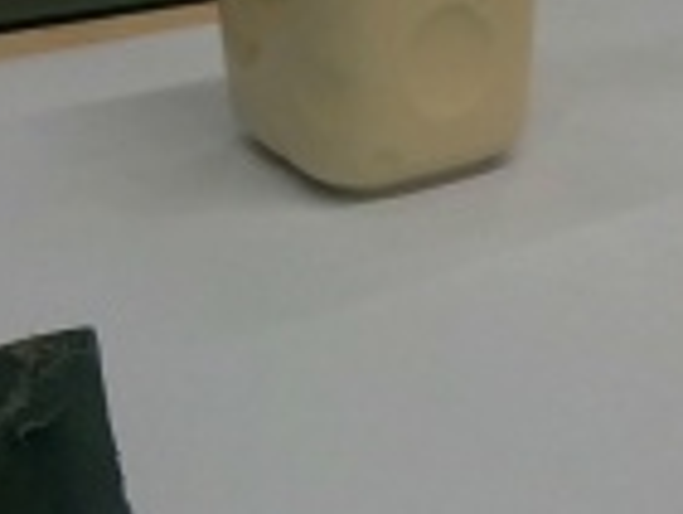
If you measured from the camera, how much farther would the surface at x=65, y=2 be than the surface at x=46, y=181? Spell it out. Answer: Fifty-eight inches
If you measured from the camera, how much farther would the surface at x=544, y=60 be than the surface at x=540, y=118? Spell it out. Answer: Two inches
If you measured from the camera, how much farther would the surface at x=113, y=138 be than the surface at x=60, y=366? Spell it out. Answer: Eleven inches
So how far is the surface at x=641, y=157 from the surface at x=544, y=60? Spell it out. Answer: Four inches
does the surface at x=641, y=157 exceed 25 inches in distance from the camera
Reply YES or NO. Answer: NO
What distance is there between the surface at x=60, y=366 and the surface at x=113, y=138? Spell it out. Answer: Twelve inches
